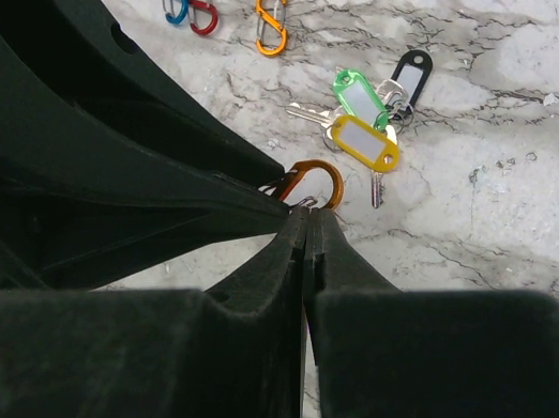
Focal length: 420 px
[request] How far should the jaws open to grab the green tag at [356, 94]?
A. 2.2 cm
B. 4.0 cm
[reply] A
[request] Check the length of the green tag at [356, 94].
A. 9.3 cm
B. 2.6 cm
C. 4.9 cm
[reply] C
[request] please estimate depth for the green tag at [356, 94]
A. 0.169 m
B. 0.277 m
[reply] B
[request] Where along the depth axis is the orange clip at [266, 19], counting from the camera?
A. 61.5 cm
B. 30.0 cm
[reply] B
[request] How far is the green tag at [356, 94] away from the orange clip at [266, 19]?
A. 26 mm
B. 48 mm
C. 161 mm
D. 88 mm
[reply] D
